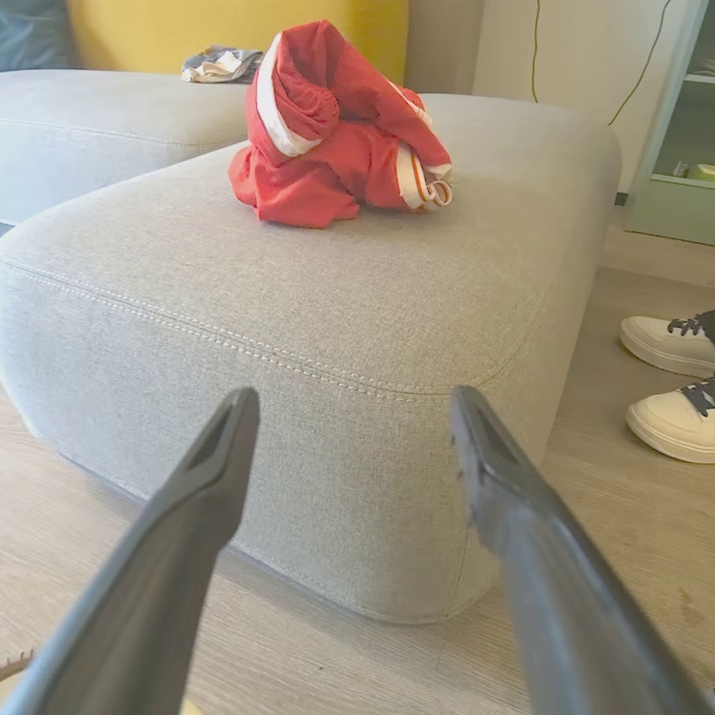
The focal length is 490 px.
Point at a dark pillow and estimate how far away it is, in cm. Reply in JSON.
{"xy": [7, 36], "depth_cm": 128.6}
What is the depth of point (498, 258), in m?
0.425
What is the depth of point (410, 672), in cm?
48.0
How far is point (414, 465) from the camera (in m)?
0.320
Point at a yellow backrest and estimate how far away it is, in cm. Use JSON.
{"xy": [139, 36], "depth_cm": 128.6}
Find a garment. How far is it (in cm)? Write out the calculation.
Position in the image: (347, 150)
Edges: (249, 136), (422, 106)
Size in pixels = √((422 − 249)² + (136 − 106)²) = 176 px
True size ≈ 14.5 cm
Depth = focal length × true size ÷ size in pixels = 490 × 14.5 ÷ 176 = 40.4 cm
